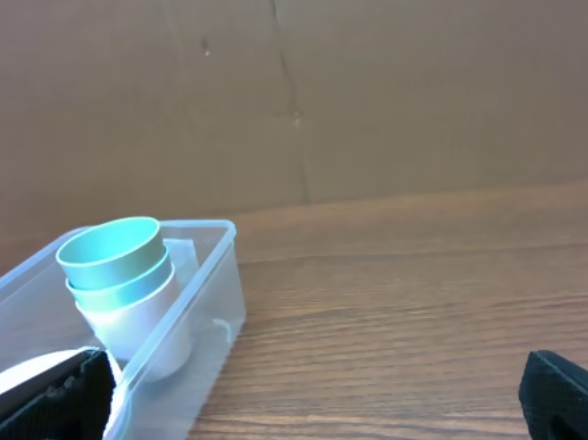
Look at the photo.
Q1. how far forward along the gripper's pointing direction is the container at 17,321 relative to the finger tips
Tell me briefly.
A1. Roughly 21.8 cm.

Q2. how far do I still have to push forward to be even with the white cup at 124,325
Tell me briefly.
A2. The white cup at 124,325: 18.2 cm.

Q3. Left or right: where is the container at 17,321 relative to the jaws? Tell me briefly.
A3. Easy: left.

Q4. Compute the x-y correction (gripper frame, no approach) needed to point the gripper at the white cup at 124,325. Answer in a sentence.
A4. In the tool frame, pointing the fingers straight at the white cup at 124,325 calls for a shift of 13.9 cm left and 13.2 cm down.

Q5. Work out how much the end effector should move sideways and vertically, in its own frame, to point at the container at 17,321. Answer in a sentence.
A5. The gripper should go 24.9 cm left and 15.8 cm down.

